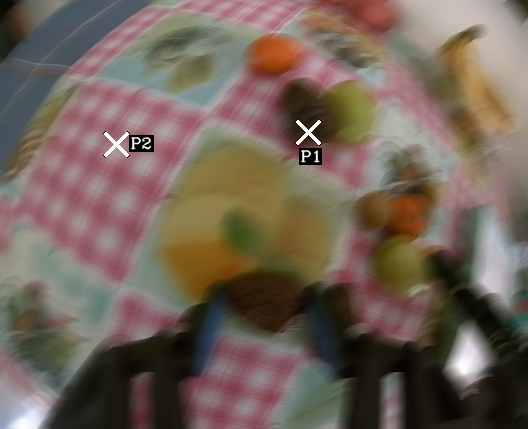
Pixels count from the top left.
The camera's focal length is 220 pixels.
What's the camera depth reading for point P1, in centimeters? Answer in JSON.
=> {"estimate_cm": 12.7}
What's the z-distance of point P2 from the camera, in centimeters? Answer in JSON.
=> {"estimate_cm": 12.1}
